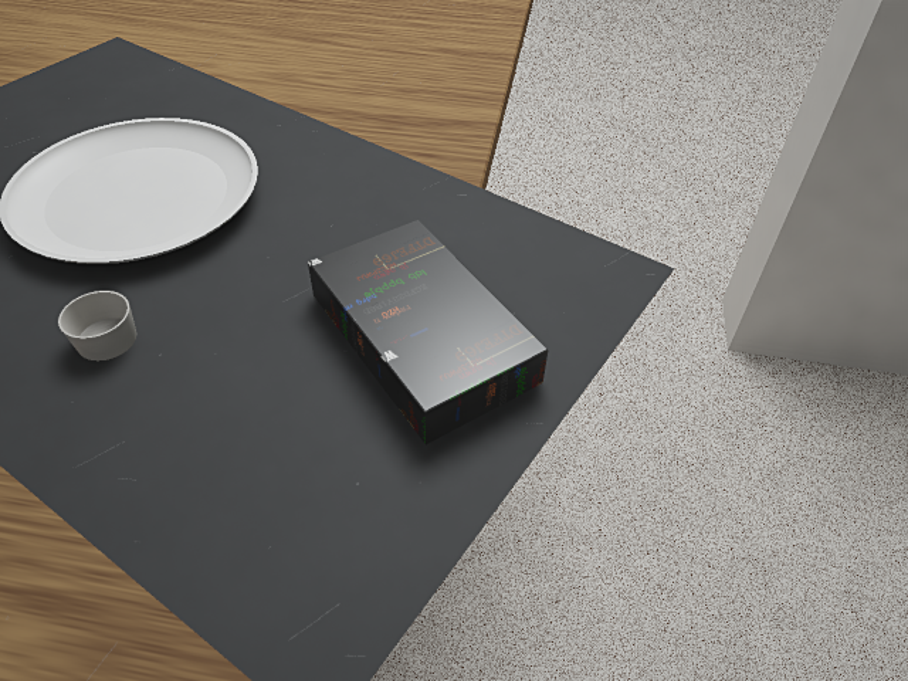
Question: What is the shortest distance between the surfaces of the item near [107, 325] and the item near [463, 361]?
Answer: about 12.4 centimetres

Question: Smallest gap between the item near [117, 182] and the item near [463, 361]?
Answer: about 10.0 centimetres

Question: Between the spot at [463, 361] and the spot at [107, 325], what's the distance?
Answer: about 26.1 centimetres

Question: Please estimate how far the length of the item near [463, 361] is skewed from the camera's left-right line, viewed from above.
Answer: about 57°

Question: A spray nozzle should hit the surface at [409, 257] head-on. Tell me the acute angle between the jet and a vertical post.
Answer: about 0°

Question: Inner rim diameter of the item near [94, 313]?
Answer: about 4.3 centimetres

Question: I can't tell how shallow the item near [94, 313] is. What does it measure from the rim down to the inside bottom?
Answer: about 2.3 centimetres

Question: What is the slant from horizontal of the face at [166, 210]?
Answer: about 0°

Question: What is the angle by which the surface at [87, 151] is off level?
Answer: about 23°

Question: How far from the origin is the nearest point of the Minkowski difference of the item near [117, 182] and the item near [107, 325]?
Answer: about 4.2 centimetres

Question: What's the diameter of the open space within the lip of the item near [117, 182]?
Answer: about 19.7 centimetres

